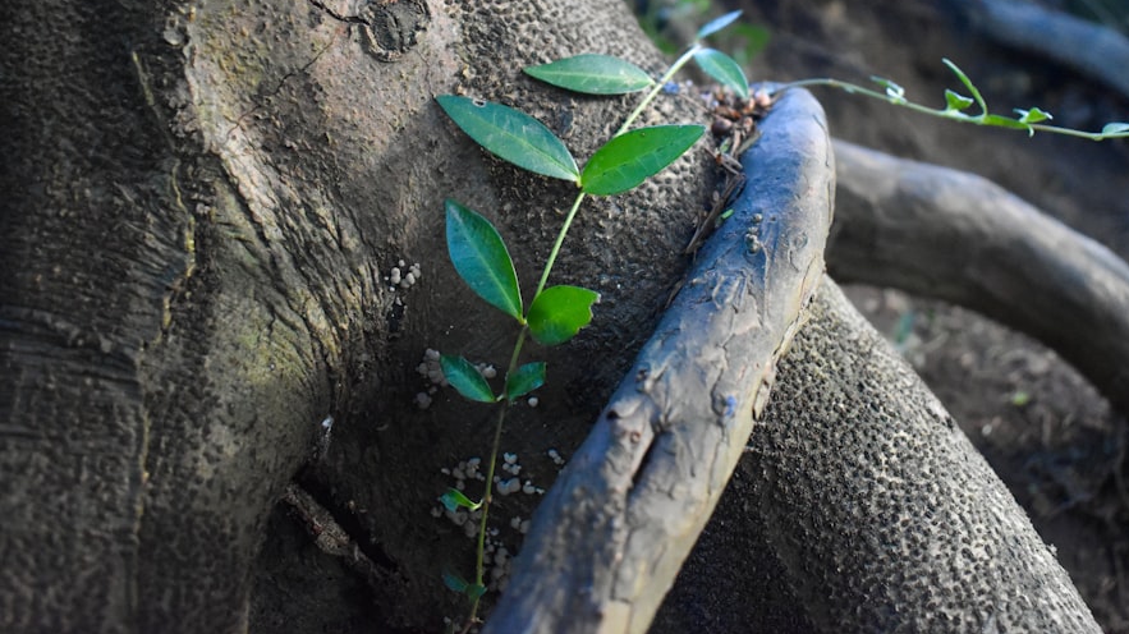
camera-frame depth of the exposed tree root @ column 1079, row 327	29.0 inches
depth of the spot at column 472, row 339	17.9 inches
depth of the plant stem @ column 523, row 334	16.7 inches
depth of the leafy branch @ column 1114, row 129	19.5 inches
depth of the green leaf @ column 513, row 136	17.5 inches
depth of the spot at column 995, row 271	28.9 inches
